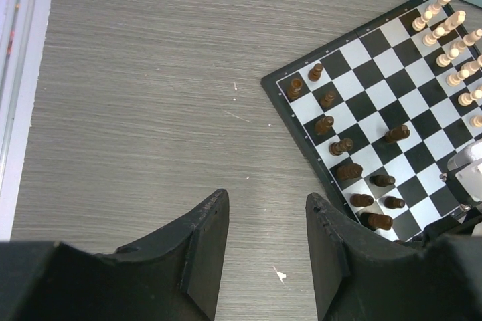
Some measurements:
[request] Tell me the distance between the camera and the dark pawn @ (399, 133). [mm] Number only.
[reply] 337
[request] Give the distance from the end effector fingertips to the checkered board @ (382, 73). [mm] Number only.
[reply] 302
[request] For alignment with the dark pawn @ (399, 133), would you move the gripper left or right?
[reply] right
